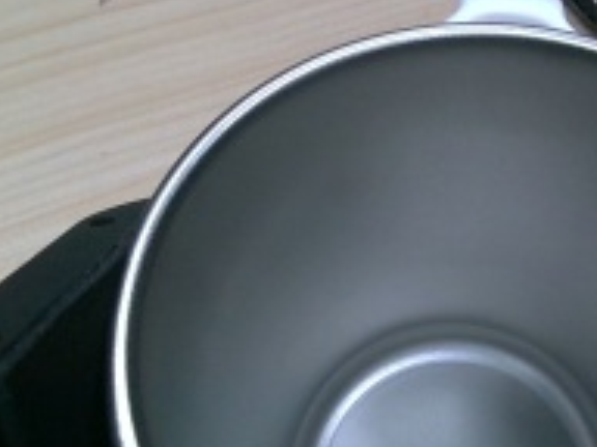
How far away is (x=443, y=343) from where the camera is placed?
0.11 metres

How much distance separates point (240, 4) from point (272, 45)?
0.03 metres

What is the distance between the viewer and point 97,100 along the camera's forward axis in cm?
23.9

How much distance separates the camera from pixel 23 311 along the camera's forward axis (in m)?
0.07

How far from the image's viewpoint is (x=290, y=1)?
25.4cm

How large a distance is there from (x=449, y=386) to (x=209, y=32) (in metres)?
0.18

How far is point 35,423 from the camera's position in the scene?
0.231ft

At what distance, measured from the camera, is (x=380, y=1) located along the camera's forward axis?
0.817 feet

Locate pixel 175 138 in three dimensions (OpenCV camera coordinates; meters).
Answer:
(-0.038, -0.027, 0.226)

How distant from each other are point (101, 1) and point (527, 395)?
0.732 ft

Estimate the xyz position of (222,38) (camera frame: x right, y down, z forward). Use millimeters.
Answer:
(-26, -66, 248)

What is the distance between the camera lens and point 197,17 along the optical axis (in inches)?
10.07

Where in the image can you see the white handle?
(508, 4)

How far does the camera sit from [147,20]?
0.844 ft
